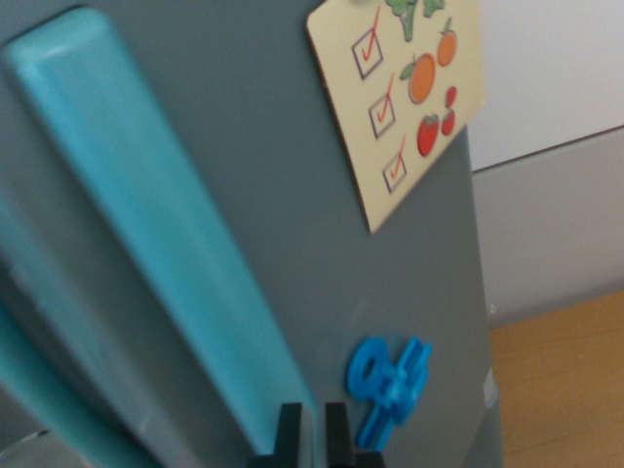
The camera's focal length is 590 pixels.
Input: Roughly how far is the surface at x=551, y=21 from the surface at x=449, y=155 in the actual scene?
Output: about 0.253 meters
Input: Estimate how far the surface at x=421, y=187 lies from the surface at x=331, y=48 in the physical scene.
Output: about 0.078 meters
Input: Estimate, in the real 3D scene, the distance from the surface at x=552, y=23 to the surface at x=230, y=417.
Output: about 0.388 meters
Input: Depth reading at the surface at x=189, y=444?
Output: about 0.145 meters
